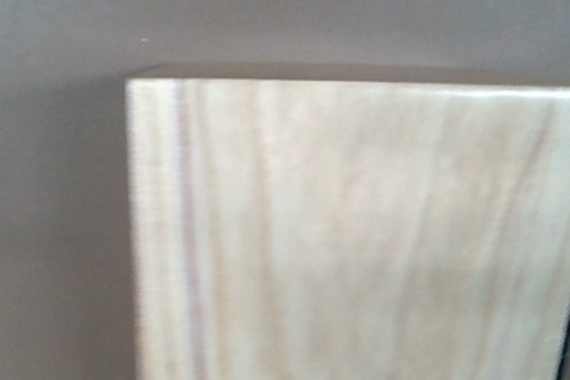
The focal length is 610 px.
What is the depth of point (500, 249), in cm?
34.5
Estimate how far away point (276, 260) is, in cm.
34.7
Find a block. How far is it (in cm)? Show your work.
Location: (362, 235)
Edge pixels: (137, 323), (564, 323)
Apparent size = 564 - 137 = 427 px
Physical size ~ 25.6 cm
Distance = focal length * physical size / apparent size = 610 * 25.6 / 427 = 36.6 cm
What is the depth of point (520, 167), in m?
0.329
